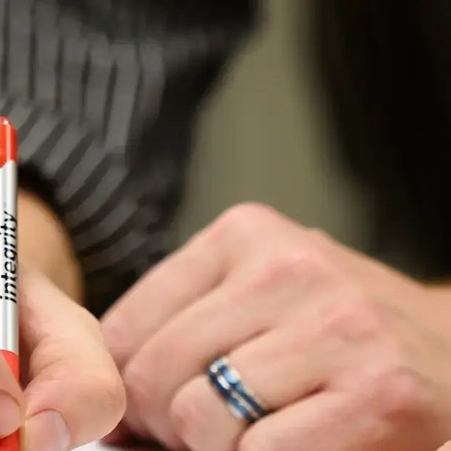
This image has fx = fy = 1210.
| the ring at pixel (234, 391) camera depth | 40 cm |
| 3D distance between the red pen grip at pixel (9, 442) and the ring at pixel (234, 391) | 9 cm |
